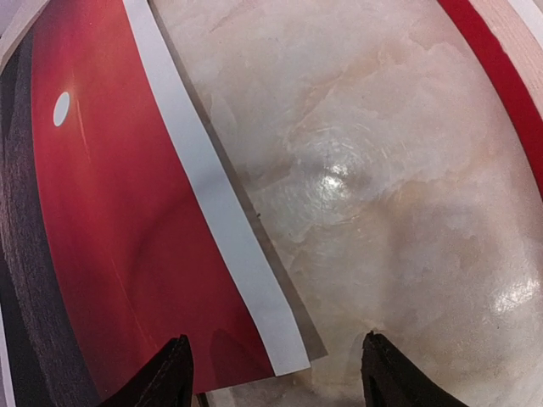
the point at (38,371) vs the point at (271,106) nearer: point at (271,106)
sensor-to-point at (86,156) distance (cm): 15.1
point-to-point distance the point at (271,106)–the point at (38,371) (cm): 27.1
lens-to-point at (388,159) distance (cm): 9.7
